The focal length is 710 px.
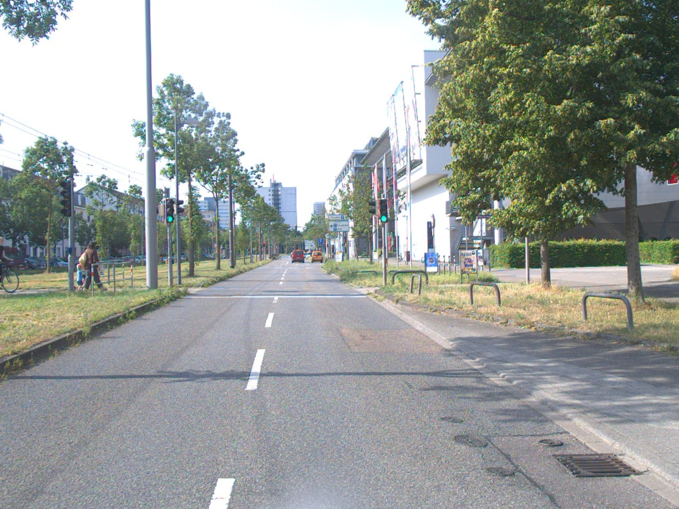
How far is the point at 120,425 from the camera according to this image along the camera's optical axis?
6261 mm

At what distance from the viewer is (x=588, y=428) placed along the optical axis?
245 inches

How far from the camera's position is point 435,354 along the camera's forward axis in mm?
10403

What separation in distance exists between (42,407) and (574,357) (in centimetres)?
663

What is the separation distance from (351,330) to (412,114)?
2437 inches

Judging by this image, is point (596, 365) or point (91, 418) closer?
point (91, 418)

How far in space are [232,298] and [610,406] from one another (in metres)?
16.0

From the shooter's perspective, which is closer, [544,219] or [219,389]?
[219,389]

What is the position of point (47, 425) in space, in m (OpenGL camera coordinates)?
(-2.56, -1.43, -6.24)

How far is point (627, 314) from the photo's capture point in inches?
531

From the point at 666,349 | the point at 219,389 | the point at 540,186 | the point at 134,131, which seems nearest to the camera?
the point at 219,389

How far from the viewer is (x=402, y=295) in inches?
778

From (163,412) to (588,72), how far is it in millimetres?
10649

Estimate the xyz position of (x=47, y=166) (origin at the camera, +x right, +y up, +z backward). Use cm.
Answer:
(-2000, 572, -4846)

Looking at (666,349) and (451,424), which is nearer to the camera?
(451,424)

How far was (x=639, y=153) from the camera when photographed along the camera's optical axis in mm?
12860

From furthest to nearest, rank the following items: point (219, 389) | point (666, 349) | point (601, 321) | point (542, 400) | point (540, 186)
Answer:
1. point (540, 186)
2. point (601, 321)
3. point (666, 349)
4. point (219, 389)
5. point (542, 400)

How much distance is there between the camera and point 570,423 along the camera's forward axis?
21.0ft

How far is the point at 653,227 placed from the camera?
234 feet

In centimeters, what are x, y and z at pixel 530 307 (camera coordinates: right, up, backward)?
(403, -108, -1494)

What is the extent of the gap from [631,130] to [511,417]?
6.95 meters

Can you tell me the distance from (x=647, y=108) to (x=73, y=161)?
4334cm

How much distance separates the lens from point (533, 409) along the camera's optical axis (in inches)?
271
